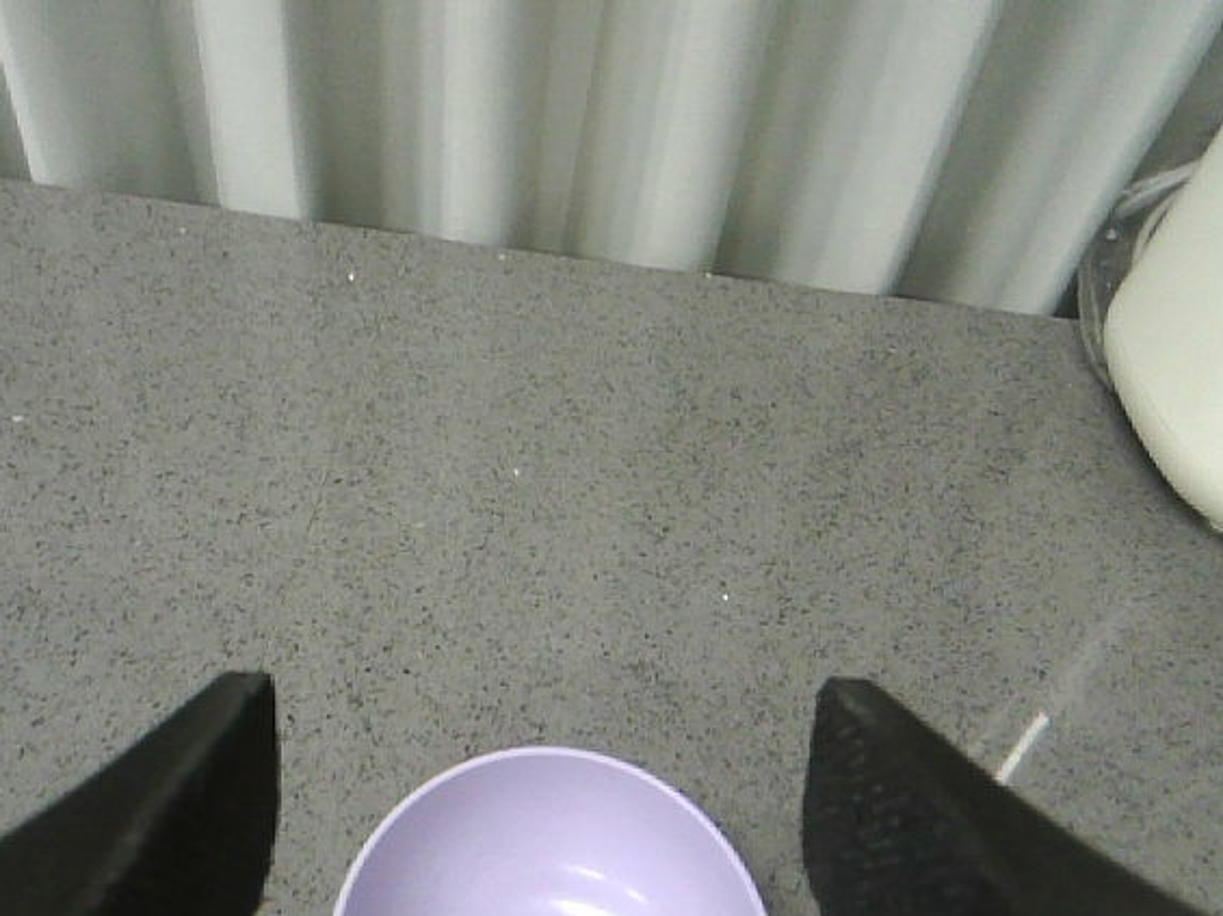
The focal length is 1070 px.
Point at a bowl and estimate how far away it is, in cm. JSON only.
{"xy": [544, 893], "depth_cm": 36.8}
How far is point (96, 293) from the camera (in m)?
0.60
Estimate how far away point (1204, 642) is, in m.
0.50
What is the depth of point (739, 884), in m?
0.33
